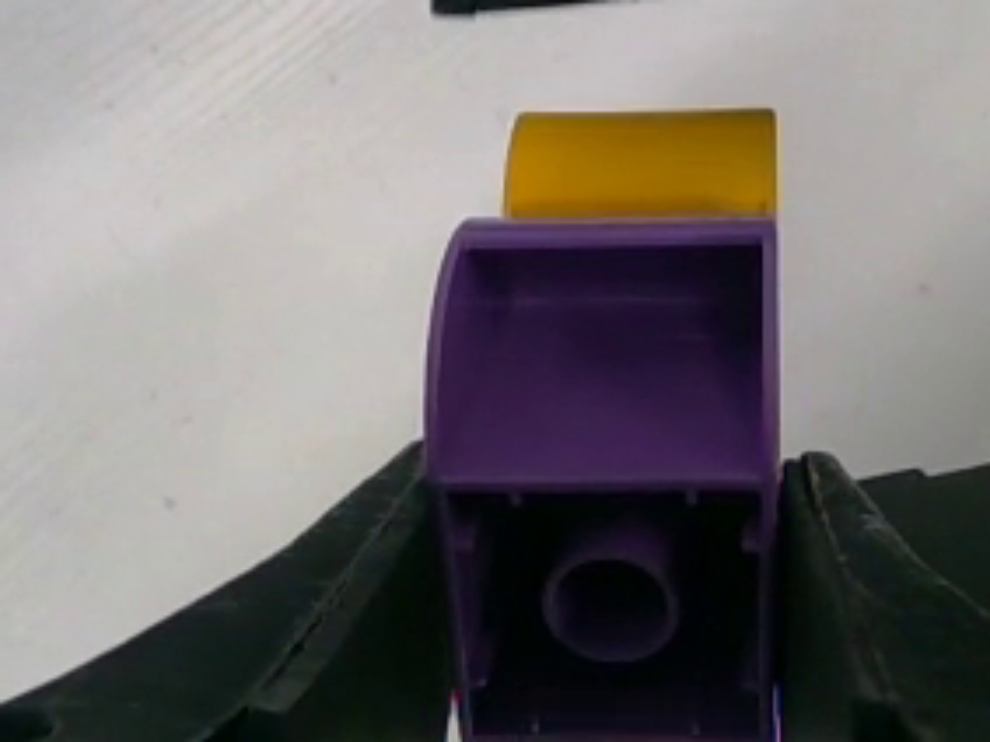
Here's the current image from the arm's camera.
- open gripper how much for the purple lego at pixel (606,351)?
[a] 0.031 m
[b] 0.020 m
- [a]
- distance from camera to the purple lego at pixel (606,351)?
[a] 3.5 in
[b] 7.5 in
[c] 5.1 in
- [c]
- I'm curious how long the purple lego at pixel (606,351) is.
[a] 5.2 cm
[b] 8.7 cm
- [a]
